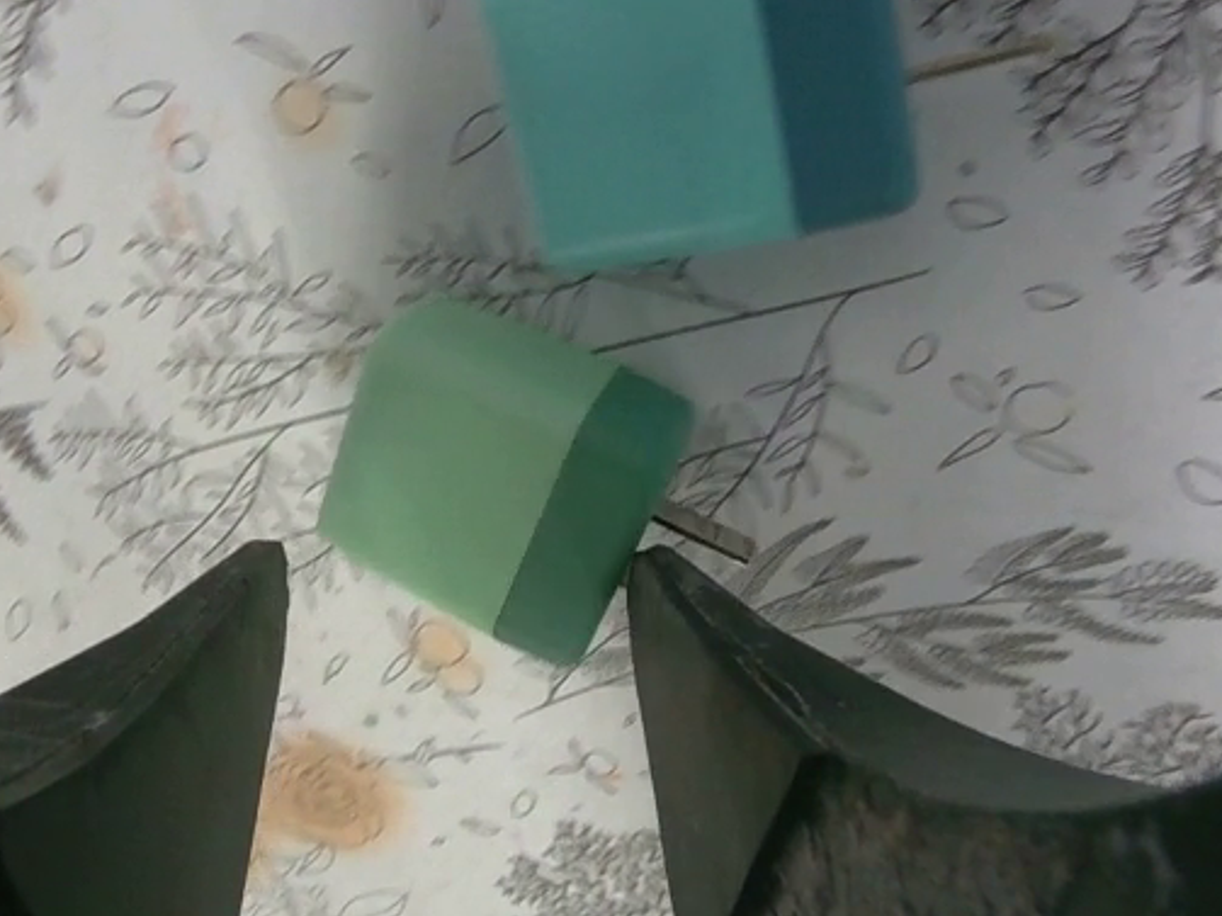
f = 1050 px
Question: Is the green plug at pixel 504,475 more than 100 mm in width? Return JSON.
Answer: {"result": false}

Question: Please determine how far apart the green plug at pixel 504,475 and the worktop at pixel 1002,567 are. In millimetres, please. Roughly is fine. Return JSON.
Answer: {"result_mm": 76}

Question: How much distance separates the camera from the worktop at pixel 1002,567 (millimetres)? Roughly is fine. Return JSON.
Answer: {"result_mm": 155}

